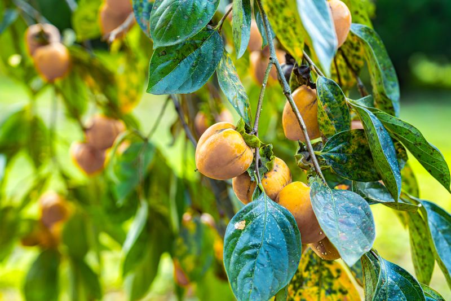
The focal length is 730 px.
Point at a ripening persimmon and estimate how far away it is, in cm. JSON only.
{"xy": [301, 210], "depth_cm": 65.3}
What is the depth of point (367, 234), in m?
0.616
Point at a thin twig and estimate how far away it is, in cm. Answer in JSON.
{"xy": [258, 114], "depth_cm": 65.6}
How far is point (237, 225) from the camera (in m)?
0.640
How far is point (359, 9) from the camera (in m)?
0.882
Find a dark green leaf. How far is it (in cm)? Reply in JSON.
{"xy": [380, 150], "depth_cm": 67.2}
